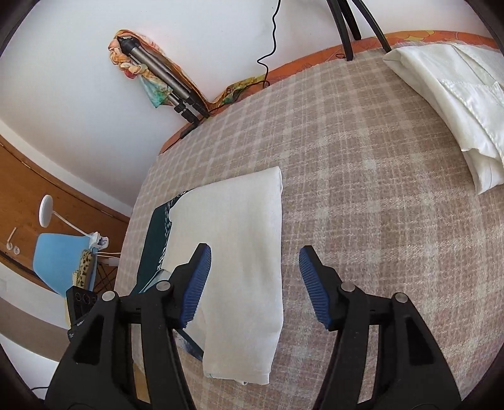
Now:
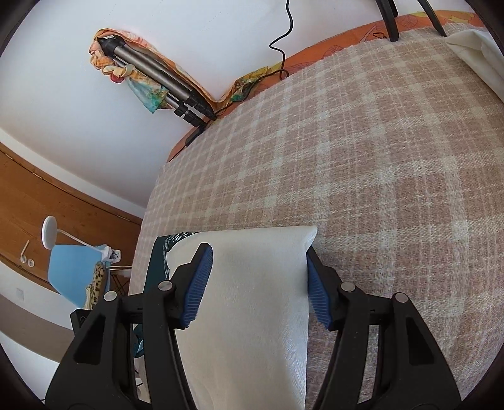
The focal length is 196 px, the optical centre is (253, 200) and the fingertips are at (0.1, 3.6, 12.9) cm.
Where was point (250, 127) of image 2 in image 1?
[238, 121]
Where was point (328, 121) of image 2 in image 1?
[292, 115]
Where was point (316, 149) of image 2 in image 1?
[283, 132]
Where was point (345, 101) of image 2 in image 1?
[304, 103]
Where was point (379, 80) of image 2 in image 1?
[329, 89]
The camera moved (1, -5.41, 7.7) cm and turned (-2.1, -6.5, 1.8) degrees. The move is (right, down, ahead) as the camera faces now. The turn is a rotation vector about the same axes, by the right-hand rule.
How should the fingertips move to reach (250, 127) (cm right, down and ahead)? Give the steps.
Match in image 1: (238, 121)
Lens distortion: too large to triangulate
Depth ≈ 23.6 cm
Right of the camera ≈ -0.4 cm
Down from the camera ≈ -9.2 cm
Offset = (right, down, depth) − fingertips = (-0.4, -9.2, 23.6) − (0.1, 3.6, 12.9) = (-0.5, -12.8, 10.7) cm
Between the fingers? no
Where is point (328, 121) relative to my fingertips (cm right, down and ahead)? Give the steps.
Match in image 1: (292, 115)
Lens distortion: too large to triangulate
Depth ≈ 14.9 cm
Right of the camera ≈ 6.4 cm
Down from the camera ≈ -6.7 cm
Offset = (right, down, depth) − fingertips = (6.4, -6.7, 14.9) − (0.1, 3.6, 12.9) = (6.3, -10.3, 2.0) cm
Between the fingers? no
